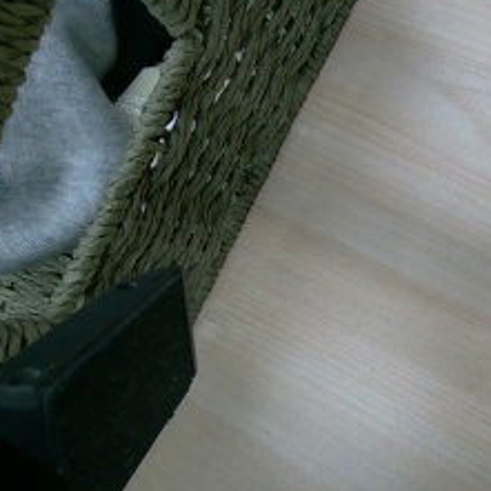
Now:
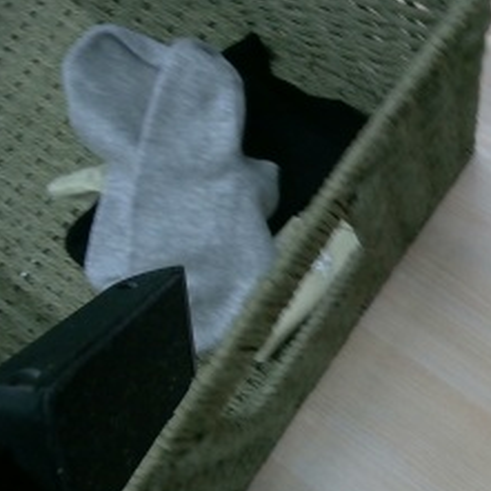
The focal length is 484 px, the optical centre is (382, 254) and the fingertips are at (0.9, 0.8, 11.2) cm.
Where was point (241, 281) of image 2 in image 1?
[73, 158]
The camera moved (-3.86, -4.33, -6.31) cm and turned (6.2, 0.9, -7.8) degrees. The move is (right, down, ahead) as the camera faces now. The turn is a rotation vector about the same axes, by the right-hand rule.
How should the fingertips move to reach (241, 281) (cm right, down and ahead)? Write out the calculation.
In image 1: (73, 158)
Lens distortion: small
Corrected for the turn = (73, 158) rotated by (-6.2, -0.9, 7.8) degrees = (81, 170)
Shift in x = 81 - 241 = -160 px
Pixels from centre = 81 - 382 = -301 px
Depth = (focal length * move right - pixels from centre * move ahead) / shift = (484 * (-3.86) - (-301) * (-6.31)) / (-160) = (-1868.24 - 1899.31) / (-160) = -3767.55 / (-160) = 23.5 cm
Right of the camera = (x - centre x) * depth / focal length = (241 - 382) * 23.5 / 484 = -6.8 cm
Down from the camera = (y - centre y) * depth / focal length = (281 - 254) * 23.5 / 484 = 1.3 cm
From the fingertips = (right, down, depth) - fingertips = (-6.8, 1.3, 23.5) - (0.9, 0.8, 11.2) = (-7.7, 0.5, 12.3) cm
Between the fingers? no
